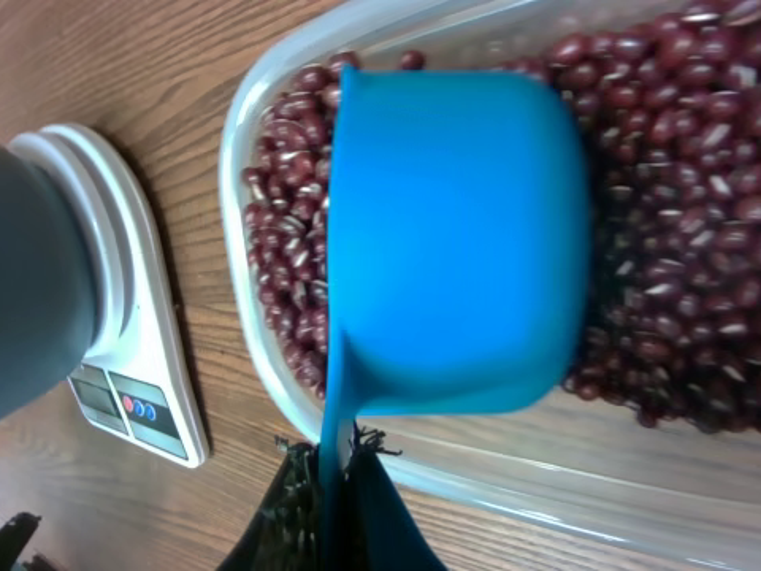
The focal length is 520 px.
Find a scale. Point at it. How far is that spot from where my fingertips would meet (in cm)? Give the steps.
Where the fingertips would meet: pixel (345, 472), depth ≈ 9.5 cm
Scale: pixel (130, 383), depth ≈ 33.5 cm
Forward = object depth − fingertip depth = 33.5 − 9.5 = 24.0 cm
Right of the fingertips ≈ -14.0 cm
Down from the fingertips ≈ 3.0 cm
Distance = √(forward² + right² + down²) = √(24.0² + (-14.0)² + 3.0²) = 27.9 cm
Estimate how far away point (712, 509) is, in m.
0.159
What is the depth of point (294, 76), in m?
0.126
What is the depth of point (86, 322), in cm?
28.3
